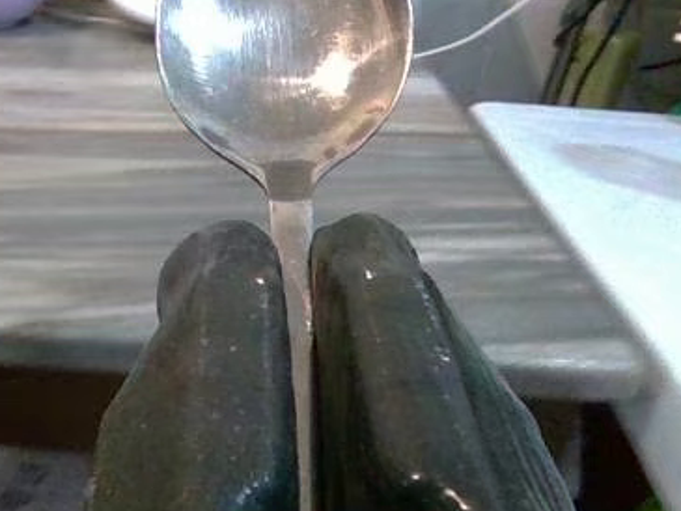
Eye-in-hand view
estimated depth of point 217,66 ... 119 mm.
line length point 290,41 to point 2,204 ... 271 mm.
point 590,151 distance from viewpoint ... 524 mm.
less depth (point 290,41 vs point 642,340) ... Point 290,41.
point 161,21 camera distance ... 121 mm.
